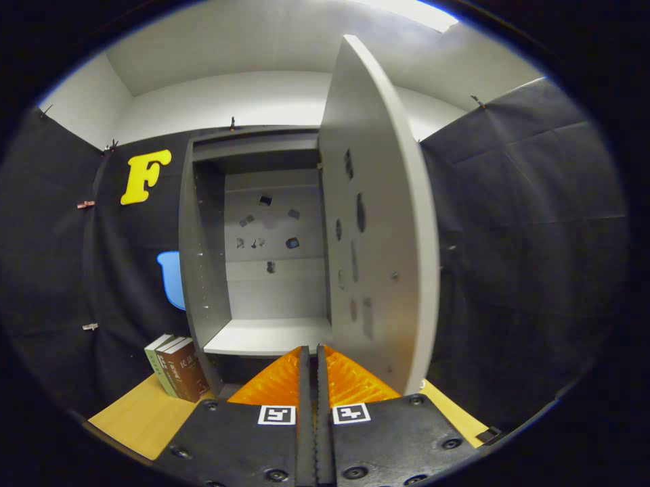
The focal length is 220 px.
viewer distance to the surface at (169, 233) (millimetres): 650
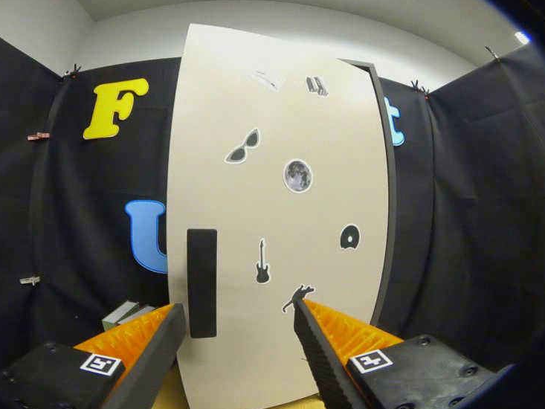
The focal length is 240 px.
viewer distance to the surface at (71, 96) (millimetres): 751
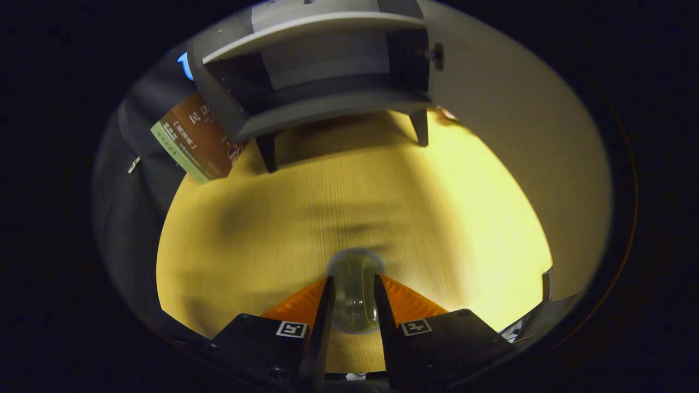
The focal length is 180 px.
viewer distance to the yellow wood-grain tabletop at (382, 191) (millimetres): 288
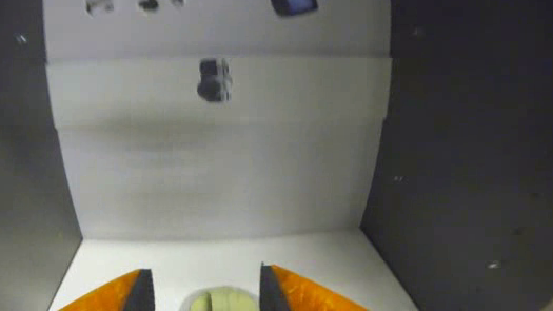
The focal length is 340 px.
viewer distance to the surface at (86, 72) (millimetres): 284
